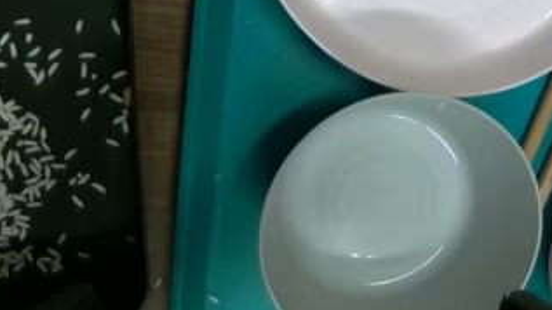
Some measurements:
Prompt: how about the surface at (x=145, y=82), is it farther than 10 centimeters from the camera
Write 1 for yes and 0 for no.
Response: 1

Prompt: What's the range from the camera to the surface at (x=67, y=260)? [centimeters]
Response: Depth: 27.1 centimeters.

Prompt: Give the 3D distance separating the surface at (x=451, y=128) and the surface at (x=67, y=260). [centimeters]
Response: Straight line: 18.7 centimeters.

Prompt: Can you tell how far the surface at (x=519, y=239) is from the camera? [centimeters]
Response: 24.5 centimeters or so.

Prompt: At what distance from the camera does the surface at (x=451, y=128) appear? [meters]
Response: The surface at (x=451, y=128) sits about 0.252 meters away.

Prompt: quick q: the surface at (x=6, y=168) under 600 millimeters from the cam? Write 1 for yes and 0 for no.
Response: 1

